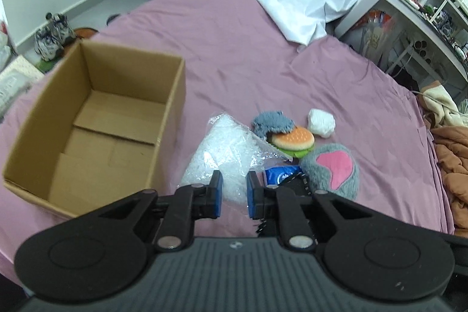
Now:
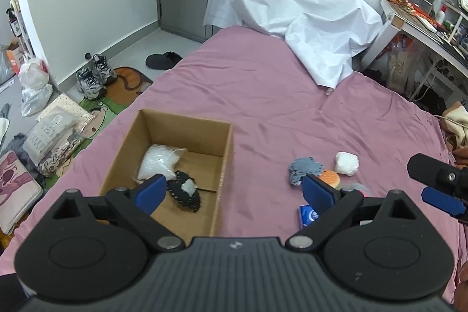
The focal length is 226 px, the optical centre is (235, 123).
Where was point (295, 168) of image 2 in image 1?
[260, 122]
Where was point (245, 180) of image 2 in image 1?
[197, 134]
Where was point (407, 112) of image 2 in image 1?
[383, 82]
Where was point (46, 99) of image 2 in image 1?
[3, 62]
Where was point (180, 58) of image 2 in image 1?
hidden
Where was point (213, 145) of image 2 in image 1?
[158, 88]
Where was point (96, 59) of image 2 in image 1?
[56, 18]
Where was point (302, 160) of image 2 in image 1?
[268, 113]
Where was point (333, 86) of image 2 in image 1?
[305, 43]
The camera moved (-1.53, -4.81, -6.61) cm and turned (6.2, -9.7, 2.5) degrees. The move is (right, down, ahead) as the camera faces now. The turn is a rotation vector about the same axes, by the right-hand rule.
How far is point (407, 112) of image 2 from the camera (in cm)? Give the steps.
Match in image 1: (383, 82)
Lens distortion: too large to triangulate
Depth by eye ≈ 52.7 cm
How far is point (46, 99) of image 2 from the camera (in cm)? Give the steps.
Match in image 1: (3, 62)
Lens distortion: too large to triangulate
Depth by eye ≈ 94.4 cm
